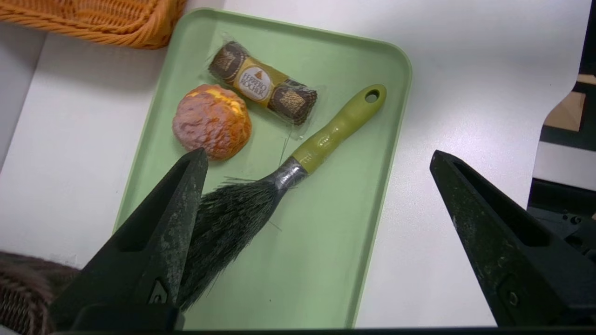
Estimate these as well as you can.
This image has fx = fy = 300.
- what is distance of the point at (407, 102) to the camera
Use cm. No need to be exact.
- ~32 cm.
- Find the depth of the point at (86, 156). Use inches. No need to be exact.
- ~13 in.
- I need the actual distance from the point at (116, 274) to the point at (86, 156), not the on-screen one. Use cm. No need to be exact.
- ~34 cm.
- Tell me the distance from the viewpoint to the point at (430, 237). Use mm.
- ~303 mm.
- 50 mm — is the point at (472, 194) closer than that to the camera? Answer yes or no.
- No.
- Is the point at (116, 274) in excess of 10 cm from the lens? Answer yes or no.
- No.
